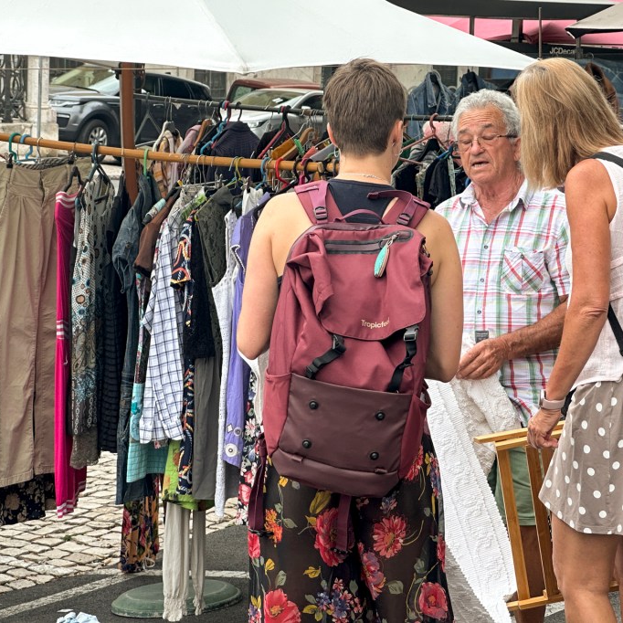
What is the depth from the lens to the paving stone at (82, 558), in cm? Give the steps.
Edge pixels: (69, 552), (96, 560)
Real size parallel to the image plane ~ 13.1 cm
Size in pixels = sqrt((96 - 69)**2 + (560 - 552)**2) = 28 px
Focal length ~ 1210 px
Depth = focal length * real size / size in pixels = 1210 * 13.1 / 28 = 566.1 cm
